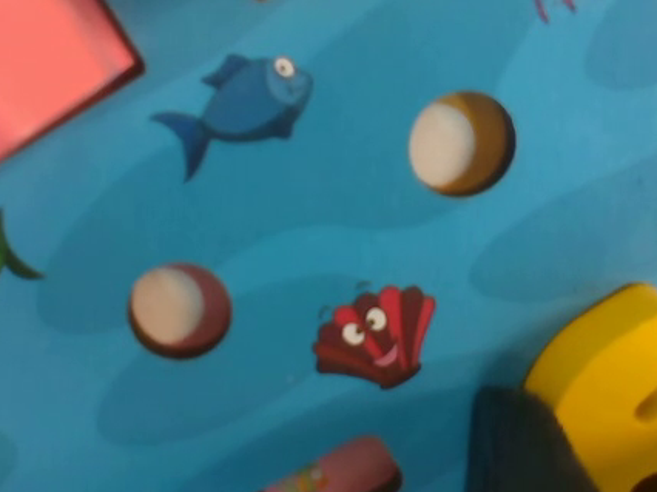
> Depth of the spot at (270,13) from the viewer? (Unit: centimetres) Round it. Answer in JSON.
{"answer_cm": 10}
> Guess how far the spot at (0,261) is from the lens. (Unit: centimetres) Round it. Answer in JSON.
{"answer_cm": 11}
> How far away from the viewer does the spot at (518,111) sit? (Unit: centimetres) Round it. Answer in JSON.
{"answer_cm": 11}
> If I'm looking through this camera, how far away is the spot at (543,16)? (Unit: centimetres) Round it. Answer in JSON.
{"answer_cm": 10}
> Where along the depth axis is the spot at (161,104), counting from the camera? (Unit: centimetres) Round it. Answer in JSON.
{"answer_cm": 10}
> How far from the camera would you say the spot at (202,147) is? (Unit: centimetres) Round it. Answer in JSON.
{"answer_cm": 11}
> How far into the scene is the spot at (335,51), counting from the camera? (Unit: centimetres) Round it. Answer in JSON.
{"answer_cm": 10}
